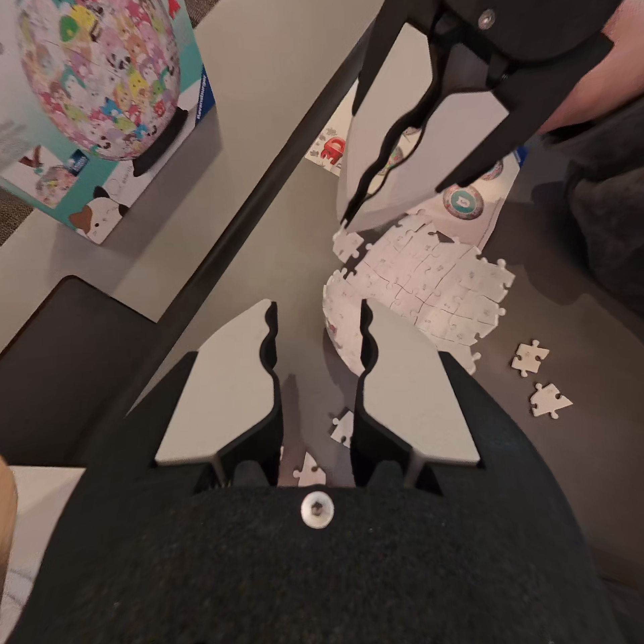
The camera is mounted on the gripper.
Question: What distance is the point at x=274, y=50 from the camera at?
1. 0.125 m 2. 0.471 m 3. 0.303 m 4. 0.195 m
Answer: 3

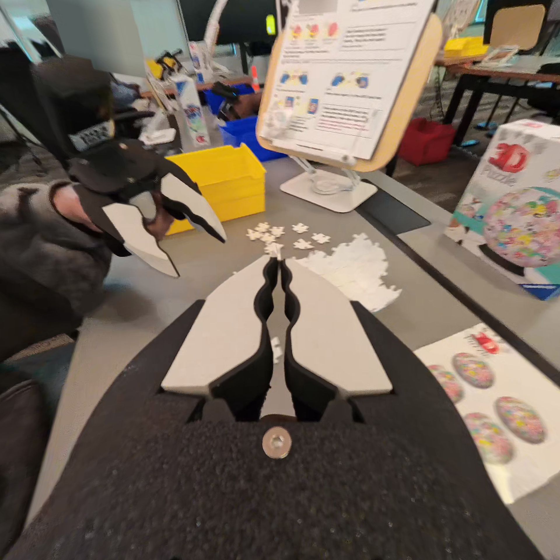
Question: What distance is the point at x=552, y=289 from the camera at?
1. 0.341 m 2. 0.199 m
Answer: 1

